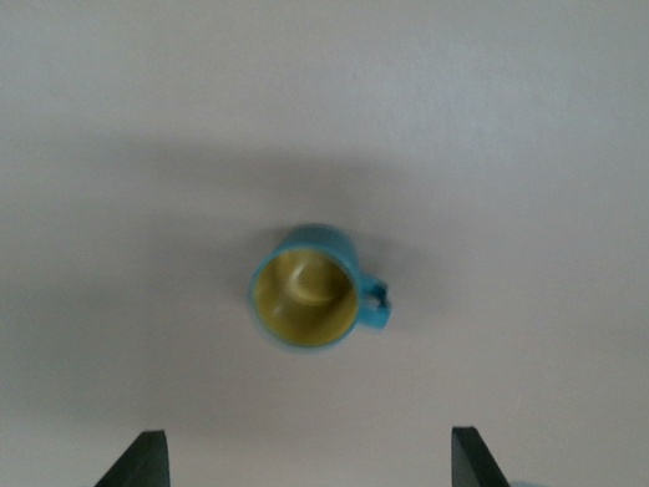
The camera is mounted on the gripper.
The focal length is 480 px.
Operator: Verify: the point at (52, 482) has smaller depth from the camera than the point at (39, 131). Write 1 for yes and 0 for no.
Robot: 0
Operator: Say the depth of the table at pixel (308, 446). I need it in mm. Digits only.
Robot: 475
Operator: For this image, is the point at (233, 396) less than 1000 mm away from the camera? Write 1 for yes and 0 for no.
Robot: 1
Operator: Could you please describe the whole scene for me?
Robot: A blue cup with a yellow inside and a handle sits near the middle of a plain, pale surface, with soft shadows around it. Two dark gripper fingers reach in from the bottom edge, and a sliver of something bluish shows beside the right one.
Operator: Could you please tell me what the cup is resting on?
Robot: The cup is resting on a plain, pale surface.
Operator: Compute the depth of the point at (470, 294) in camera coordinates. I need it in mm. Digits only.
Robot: 428
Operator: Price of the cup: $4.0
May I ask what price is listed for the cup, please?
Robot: It is listed at $4.0.
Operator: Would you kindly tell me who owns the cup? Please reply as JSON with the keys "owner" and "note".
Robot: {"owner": null, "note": "I'm sorry, but the photo can't show who owns the cup."}
